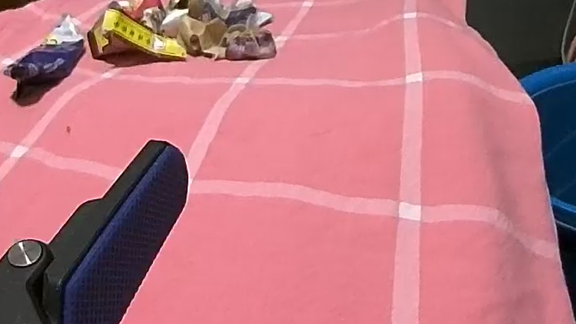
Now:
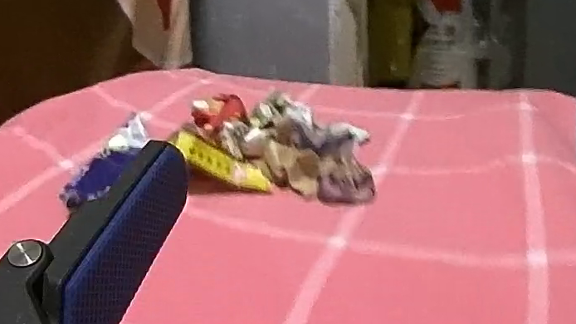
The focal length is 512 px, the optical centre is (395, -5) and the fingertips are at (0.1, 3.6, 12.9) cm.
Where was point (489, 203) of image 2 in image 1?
[376, 51]
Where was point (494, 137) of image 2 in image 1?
[384, 9]
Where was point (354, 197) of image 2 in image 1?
[257, 53]
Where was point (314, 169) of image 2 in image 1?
[222, 36]
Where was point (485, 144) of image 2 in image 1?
[375, 14]
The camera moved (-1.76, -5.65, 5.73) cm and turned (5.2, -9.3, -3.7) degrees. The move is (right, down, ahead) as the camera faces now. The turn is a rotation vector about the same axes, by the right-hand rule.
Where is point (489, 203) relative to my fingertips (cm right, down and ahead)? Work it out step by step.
In image 1: (376, 51)
Lens distortion: too large to triangulate
Depth by eye: about 28.2 cm
Right of the camera: about 5.5 cm
Down from the camera: about 12.4 cm
Offset = (right, down, depth) - fingertips = (5.5, 12.4, 28.2) - (0.1, 3.6, 12.9) = (5.4, 8.8, 15.3) cm
Between the fingers? no
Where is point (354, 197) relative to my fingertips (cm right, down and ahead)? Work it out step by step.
In image 1: (257, 53)
Lens distortion: too large to triangulate
Depth by eye: about 29.6 cm
Right of the camera: about -2.6 cm
Down from the camera: about 12.4 cm
Offset = (right, down, depth) - fingertips = (-2.6, 12.4, 29.6) - (0.1, 3.6, 12.9) = (-2.7, 8.8, 16.7) cm
Between the fingers? no
